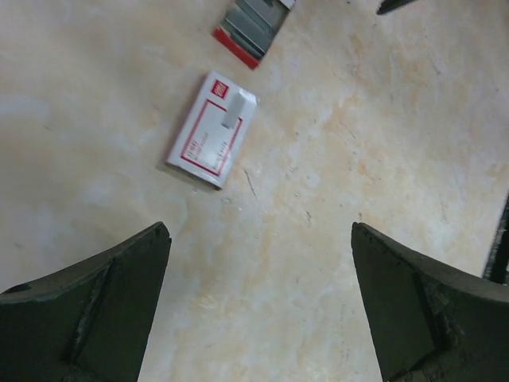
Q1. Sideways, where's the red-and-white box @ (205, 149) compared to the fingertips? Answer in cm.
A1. Left: 3 centimetres.

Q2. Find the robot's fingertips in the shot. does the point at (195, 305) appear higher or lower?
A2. Lower.

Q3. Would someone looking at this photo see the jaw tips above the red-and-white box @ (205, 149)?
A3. No.

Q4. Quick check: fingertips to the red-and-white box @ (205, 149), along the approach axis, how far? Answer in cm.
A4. 6 centimetres.

